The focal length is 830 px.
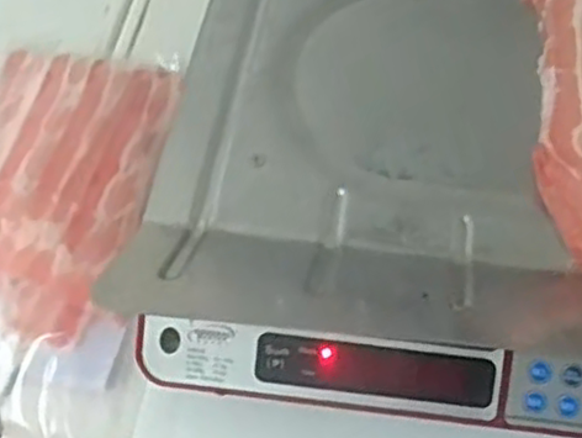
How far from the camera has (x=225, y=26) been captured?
53.4 cm

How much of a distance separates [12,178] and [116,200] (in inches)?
2.62

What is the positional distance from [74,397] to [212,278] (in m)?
0.153

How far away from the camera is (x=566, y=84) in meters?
0.486

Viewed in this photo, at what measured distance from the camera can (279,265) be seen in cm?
42.6

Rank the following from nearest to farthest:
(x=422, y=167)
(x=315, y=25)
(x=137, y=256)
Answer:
(x=137, y=256), (x=422, y=167), (x=315, y=25)

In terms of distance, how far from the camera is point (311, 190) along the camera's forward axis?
0.472 m

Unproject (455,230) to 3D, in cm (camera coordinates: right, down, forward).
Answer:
(9.2, 0.6, 45.5)

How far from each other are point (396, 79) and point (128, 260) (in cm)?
20.2

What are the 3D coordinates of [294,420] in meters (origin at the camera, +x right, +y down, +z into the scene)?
(0.003, 0.122, 0.509)

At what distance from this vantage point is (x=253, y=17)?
1.763 feet

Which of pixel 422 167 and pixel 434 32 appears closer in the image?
pixel 422 167

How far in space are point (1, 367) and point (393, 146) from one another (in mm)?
272

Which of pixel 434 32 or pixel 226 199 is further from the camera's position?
pixel 434 32

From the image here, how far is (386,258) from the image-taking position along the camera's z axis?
0.438 m

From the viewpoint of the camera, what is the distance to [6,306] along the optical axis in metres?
0.543

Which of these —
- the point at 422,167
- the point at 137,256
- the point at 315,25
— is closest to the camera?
the point at 137,256

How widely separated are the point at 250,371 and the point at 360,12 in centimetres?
24.1

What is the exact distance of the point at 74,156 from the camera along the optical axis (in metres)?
0.581

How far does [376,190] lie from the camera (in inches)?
18.61

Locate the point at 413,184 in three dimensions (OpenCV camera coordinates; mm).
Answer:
(71, -20, 477)

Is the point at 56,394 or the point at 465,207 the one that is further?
the point at 56,394

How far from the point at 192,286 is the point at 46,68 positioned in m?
0.289
